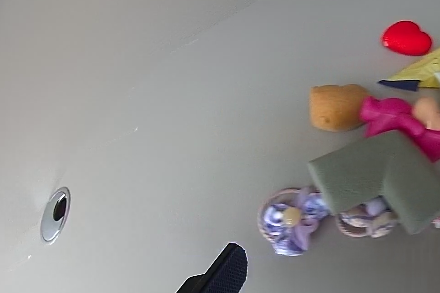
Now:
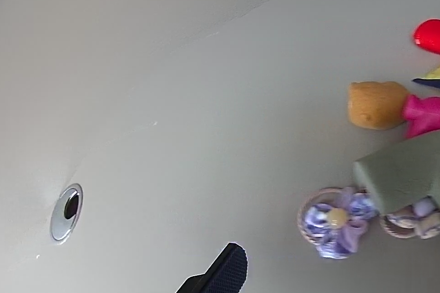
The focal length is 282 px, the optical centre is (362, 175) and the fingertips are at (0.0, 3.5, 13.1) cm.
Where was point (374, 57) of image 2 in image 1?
[342, 60]
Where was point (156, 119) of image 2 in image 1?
[139, 124]
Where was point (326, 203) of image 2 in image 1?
[284, 203]
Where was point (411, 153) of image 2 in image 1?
[362, 154]
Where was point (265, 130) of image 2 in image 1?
[232, 134]
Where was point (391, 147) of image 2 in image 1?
[343, 148]
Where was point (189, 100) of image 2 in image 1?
[168, 106]
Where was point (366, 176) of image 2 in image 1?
[317, 177]
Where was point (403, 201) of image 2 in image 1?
[353, 201]
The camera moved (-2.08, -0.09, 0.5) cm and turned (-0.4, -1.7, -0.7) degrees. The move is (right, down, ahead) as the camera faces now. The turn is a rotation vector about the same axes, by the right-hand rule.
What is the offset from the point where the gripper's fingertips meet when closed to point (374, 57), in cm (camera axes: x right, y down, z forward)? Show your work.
In image 1: (342, 60)
Lens distortion: too large to triangulate
Estimated depth ≈ 24.1 cm
Right of the camera ≈ 1.1 cm
Down from the camera ≈ -10.8 cm
Offset = (right, down, depth) − fingertips = (1.1, -10.8, 24.1) − (0.0, 3.5, 13.1) = (1.1, -14.3, 11.0) cm
Between the fingers? no
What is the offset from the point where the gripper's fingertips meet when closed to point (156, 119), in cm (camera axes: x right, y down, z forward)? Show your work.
In image 1: (139, 124)
Lens distortion: too large to triangulate
Estimated depth ≈ 20.3 cm
Right of the camera ≈ -18.9 cm
Down from the camera ≈ -5.1 cm
Offset = (right, down, depth) − fingertips = (-18.9, -5.1, 20.3) − (0.0, 3.5, 13.1) = (-18.9, -8.6, 7.2) cm
Between the fingers? no
